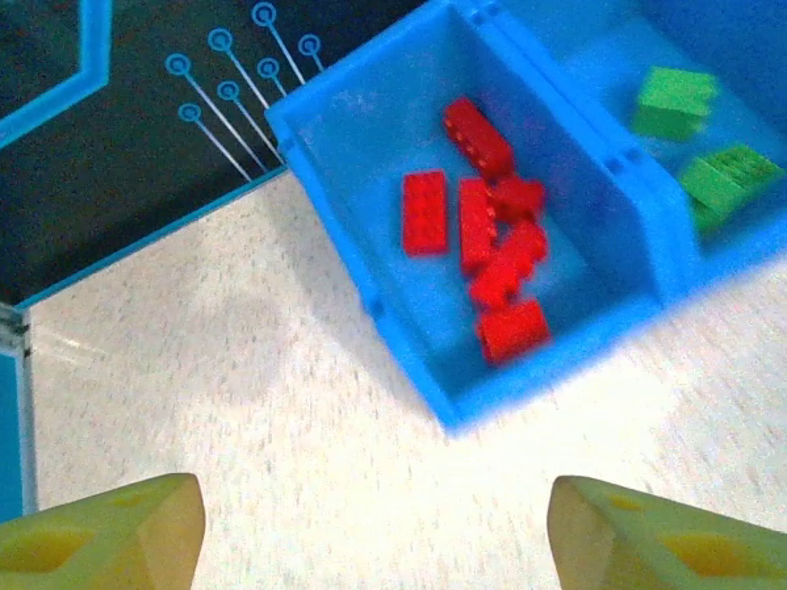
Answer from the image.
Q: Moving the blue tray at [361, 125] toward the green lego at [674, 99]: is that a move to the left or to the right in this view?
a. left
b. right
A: b. right
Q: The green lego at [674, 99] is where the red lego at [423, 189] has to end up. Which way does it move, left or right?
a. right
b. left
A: a. right
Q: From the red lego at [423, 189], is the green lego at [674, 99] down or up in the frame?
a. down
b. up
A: b. up
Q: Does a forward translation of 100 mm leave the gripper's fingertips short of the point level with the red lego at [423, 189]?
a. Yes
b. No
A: a. Yes
